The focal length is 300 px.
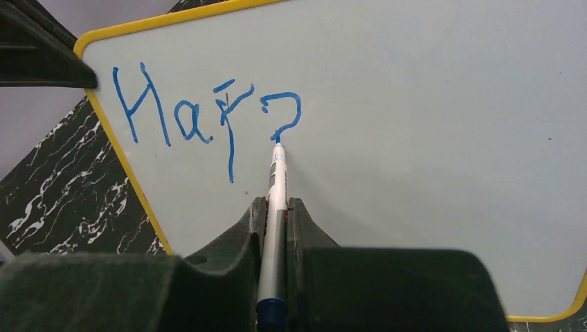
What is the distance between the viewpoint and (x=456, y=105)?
6.90 inches

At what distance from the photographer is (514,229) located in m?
0.209

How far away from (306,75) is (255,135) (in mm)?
54

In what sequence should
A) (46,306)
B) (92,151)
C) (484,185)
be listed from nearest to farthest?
1. (46,306)
2. (484,185)
3. (92,151)

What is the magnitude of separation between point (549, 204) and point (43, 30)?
1.127 feet

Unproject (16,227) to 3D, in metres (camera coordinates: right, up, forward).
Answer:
(-0.437, -0.092, 0.468)

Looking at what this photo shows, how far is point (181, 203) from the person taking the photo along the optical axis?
244mm

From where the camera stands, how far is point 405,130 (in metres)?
0.187

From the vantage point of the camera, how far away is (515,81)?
16.4cm

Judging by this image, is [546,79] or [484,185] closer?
[546,79]

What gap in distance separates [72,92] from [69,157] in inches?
7.36

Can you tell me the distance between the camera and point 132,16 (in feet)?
2.182

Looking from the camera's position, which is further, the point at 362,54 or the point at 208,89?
the point at 208,89

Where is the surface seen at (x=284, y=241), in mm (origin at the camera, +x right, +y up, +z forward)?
(-3, -24, 102)

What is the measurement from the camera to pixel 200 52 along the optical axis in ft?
0.601

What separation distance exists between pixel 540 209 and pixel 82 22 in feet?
2.523

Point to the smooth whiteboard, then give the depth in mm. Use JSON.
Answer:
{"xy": [429, 124], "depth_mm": 183}

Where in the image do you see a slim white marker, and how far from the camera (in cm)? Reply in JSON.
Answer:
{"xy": [277, 173], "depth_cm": 16.0}

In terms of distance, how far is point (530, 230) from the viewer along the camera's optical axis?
20.7 centimetres
